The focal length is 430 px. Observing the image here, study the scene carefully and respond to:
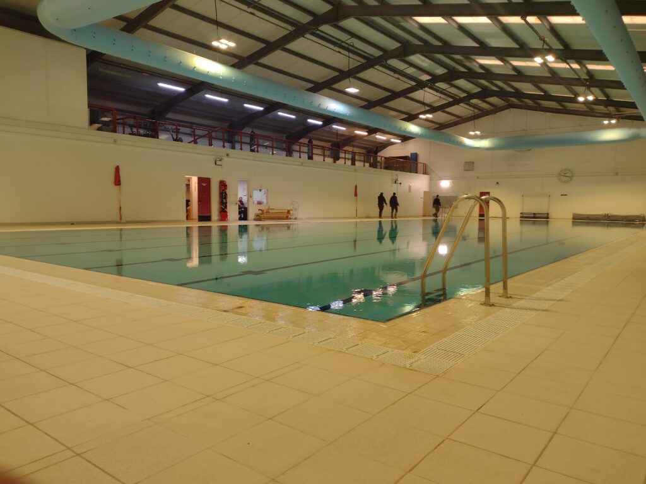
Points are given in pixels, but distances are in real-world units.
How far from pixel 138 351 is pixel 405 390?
181cm

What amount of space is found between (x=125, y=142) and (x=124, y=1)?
401 inches

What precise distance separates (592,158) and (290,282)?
28575 mm

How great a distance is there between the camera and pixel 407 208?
32375 millimetres

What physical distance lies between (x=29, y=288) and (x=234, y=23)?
45.8ft

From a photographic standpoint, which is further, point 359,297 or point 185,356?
point 359,297

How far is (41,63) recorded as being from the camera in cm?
1439

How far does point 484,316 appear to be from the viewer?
407cm

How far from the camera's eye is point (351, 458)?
168cm

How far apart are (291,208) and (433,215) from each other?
14710mm

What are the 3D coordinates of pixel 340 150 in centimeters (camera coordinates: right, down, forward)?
(114, -576, 2702)

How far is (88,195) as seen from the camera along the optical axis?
15992 millimetres

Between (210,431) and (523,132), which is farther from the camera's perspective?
(523,132)

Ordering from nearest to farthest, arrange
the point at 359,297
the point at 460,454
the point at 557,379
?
the point at 460,454 < the point at 557,379 < the point at 359,297

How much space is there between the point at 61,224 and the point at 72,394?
15488 millimetres

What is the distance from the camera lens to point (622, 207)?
88.0ft

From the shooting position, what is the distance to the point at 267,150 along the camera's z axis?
3095 centimetres

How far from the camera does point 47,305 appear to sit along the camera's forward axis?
414cm

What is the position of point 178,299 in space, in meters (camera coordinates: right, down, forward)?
(-1.55, 0.61, 4.61)

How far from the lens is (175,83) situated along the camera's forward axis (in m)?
20.1

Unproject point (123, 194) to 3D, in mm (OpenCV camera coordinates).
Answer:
(-7923, -1890, 16969)

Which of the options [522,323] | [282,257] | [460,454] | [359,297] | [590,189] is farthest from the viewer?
[590,189]

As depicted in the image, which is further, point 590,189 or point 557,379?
point 590,189
